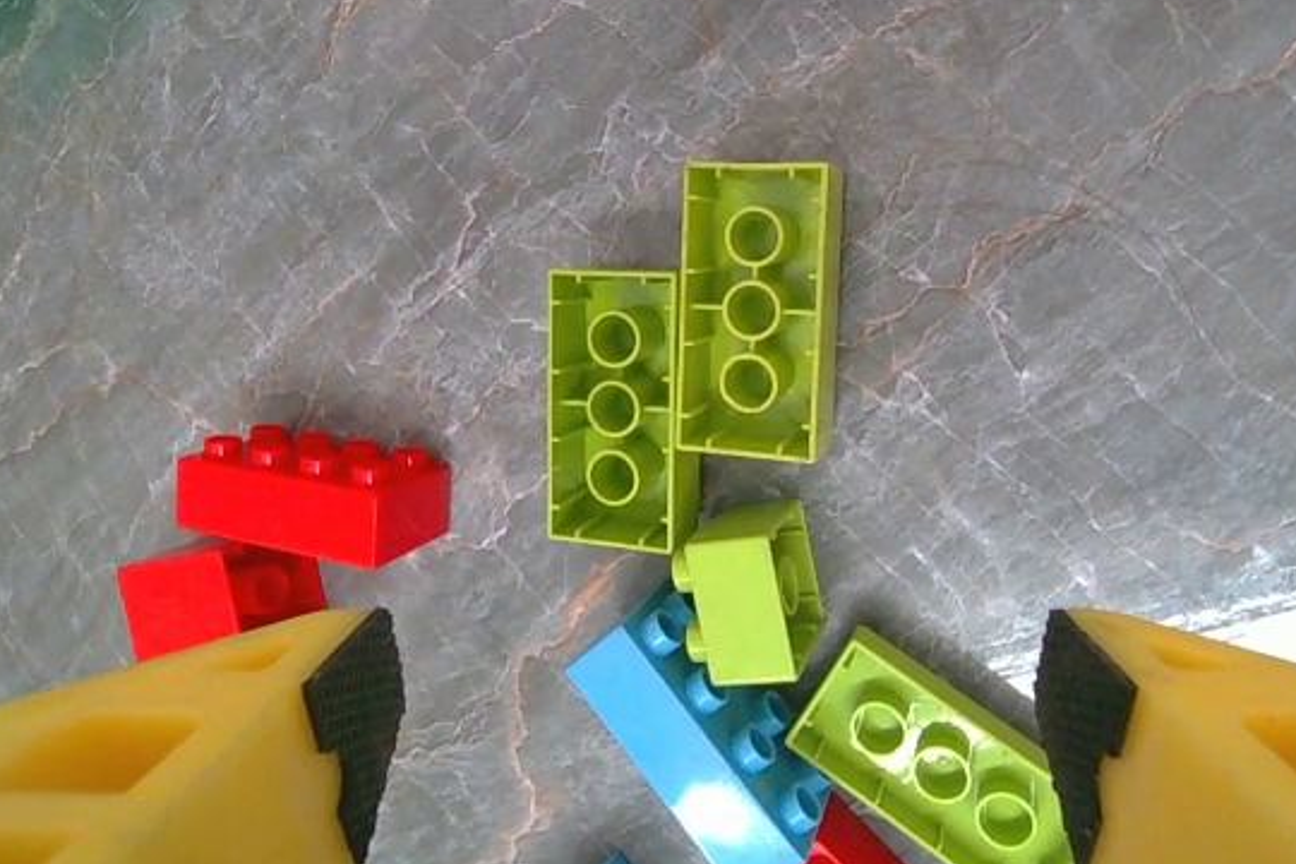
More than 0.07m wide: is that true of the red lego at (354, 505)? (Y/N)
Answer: N.
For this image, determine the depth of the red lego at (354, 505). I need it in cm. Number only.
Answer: 22.7
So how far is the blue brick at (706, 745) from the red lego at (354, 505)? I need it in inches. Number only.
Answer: 4.0
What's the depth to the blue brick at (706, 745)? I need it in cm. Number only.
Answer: 20.2
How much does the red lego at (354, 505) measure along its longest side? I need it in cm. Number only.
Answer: 7.1
